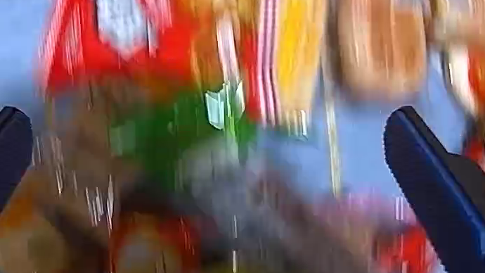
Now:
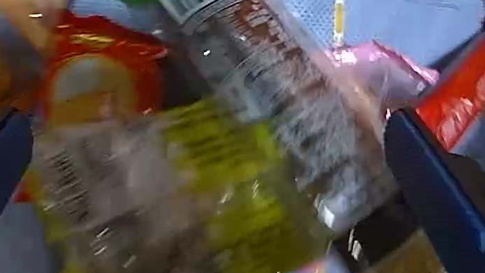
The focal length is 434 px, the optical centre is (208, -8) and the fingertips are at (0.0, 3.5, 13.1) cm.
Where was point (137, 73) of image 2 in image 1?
[179, 247]
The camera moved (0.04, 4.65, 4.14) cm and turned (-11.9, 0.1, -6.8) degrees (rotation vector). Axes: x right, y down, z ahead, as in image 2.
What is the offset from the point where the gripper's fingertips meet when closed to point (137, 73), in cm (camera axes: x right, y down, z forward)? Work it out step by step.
Match in image 1: (179, 247)
Lens distortion: too large to triangulate
Depth by eye ≈ 15.3 cm
Right of the camera = (x - centre x) * depth / focal length = (137 - 208) * 15.3 / 434 = -2.5 cm
Down from the camera = (y - centre y) * depth / focal length = (73 - (-8)) * 15.3 / 434 = 2.9 cm
From the fingertips = (right, down, depth) - fingertips = (-2.5, 2.9, 15.3) - (0.0, 3.5, 13.1) = (-2.5, -0.6, 2.2) cm
Is that point where the fingertips would close? no
